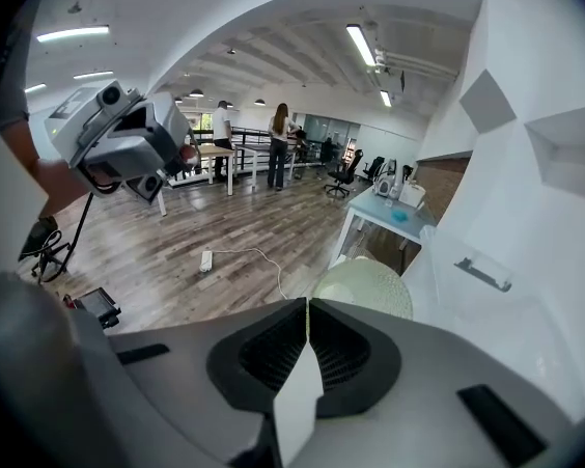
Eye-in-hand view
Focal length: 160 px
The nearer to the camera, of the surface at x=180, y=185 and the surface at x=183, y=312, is the surface at x=183, y=312.
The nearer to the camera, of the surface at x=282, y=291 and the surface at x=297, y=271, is the surface at x=282, y=291.
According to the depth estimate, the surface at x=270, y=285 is 1.33 meters from the camera.
